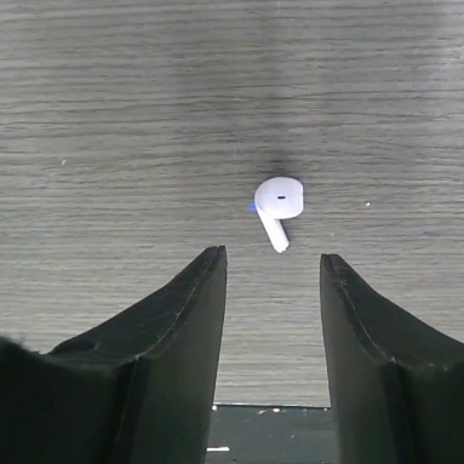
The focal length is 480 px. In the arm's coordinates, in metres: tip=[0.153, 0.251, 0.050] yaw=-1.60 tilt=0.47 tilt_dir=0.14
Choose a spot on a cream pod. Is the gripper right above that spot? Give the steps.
Cream pod: at (280, 195)
Going straight down, the gripper lands at: (280, 223)
Error right in the picture ≈ 0.001 m
Error up in the picture ≈ 0.015 m
Picture right, in the arm's axes = (cos(yaw), sin(yaw)) = (cos(-1.60), sin(-1.60)) = (-0.029, -1.000)
Picture up, in the arm's axes = (-sin(yaw), cos(yaw)) = (1.000, -0.029)
Move = error right × picture right + error up × picture up = 0.001 × (-0.029, -1.000) + 0.015 × (1.000, -0.029) = (0.015, -0.001) m
New position = tip + move = (0.153, 0.251) + (0.015, -0.001) = (0.168, 0.250) m
Distance to move = √(0.015² + (-0.001)²) = 0.015 m
Lined up (within 0.02 m)? 0.015 < 0.02, so yes
